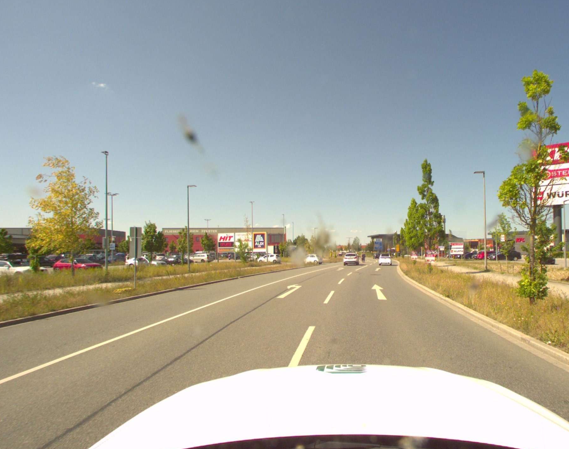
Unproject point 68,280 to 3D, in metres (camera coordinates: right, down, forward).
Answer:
(-10.42, 2.85, 17.15)

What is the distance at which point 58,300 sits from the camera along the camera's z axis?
10.7 m

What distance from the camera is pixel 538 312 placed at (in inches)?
198

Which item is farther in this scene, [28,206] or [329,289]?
[28,206]

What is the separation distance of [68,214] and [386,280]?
57.7 ft

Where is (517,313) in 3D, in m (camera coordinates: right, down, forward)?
(4.65, 1.75, 5.30)

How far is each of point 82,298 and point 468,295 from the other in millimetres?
12829

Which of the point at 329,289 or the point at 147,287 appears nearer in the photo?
the point at 329,289

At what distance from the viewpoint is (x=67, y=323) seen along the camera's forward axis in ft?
26.3

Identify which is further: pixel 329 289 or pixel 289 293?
pixel 329 289

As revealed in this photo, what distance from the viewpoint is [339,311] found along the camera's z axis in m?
7.57

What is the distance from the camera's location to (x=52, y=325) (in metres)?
7.92

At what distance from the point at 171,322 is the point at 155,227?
1137 inches

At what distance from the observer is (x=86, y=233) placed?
2014 centimetres

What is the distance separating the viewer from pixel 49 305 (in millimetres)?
9610

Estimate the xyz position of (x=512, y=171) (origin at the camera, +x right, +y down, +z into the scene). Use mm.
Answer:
(5331, -1257, 6473)

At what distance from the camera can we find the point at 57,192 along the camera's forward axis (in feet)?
61.5

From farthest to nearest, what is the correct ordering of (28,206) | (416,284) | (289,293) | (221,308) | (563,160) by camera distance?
(28,206) → (416,284) → (289,293) → (221,308) → (563,160)

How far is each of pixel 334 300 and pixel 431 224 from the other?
11.6 metres

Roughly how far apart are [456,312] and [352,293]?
14.5 feet

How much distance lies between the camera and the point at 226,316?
7.70 metres

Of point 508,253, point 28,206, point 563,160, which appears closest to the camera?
point 563,160

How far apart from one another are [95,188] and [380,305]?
18.5 m
